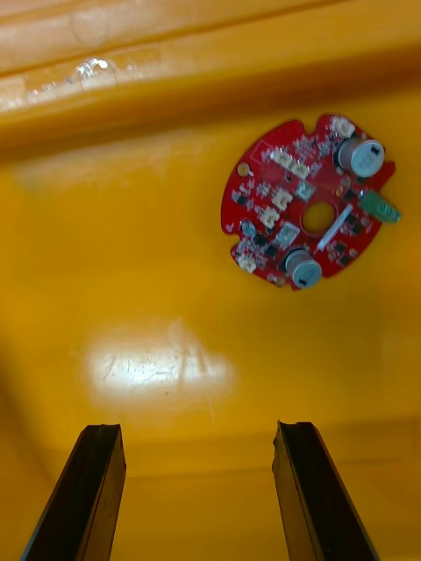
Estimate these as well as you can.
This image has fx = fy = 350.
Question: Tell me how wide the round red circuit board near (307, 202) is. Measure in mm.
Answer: 89

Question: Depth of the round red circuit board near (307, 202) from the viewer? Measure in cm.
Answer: 18

